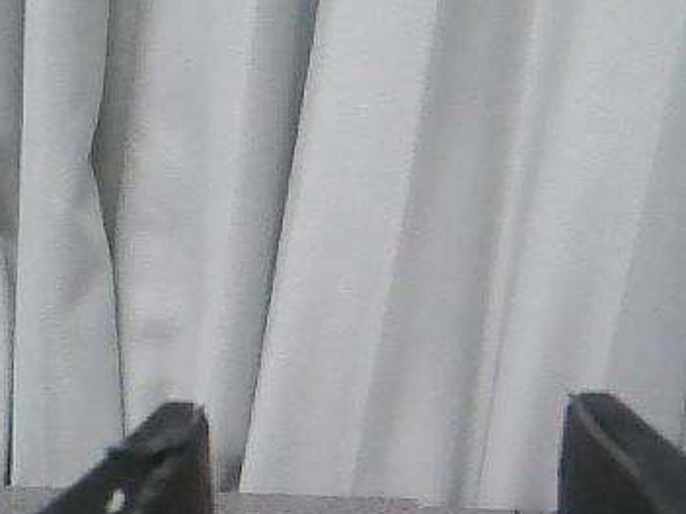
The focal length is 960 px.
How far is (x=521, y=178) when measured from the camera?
2.188ft

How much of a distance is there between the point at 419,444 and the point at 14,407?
27.9 cm

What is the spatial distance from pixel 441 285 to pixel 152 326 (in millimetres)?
200

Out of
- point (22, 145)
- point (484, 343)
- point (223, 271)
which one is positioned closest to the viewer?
point (22, 145)

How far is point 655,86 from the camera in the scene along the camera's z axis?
2.023 ft

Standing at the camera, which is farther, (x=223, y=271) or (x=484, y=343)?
(x=484, y=343)

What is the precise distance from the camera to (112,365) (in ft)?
2.174

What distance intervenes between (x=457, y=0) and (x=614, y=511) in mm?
542

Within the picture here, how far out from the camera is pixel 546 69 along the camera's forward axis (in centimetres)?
64.4

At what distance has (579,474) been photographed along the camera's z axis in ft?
0.347

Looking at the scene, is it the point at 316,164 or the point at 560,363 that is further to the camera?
the point at 560,363

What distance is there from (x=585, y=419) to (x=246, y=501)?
599 millimetres

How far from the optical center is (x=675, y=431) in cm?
72.0

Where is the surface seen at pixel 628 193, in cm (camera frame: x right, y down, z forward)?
(19.2, -4.3, 63.9)

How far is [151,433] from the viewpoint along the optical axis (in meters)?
0.100

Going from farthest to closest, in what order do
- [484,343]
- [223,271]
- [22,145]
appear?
[484,343] → [223,271] → [22,145]

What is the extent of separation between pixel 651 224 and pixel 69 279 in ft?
1.270

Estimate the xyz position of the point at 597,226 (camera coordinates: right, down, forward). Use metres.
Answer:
(0.174, -0.021, 0.649)

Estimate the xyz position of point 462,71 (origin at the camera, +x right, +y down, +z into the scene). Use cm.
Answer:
(7.9, -12.2, 62.5)

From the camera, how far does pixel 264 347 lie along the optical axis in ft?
2.196

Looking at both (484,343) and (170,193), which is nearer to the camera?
(170,193)

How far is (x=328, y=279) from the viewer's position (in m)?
0.644

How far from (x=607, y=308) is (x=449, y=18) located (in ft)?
0.756
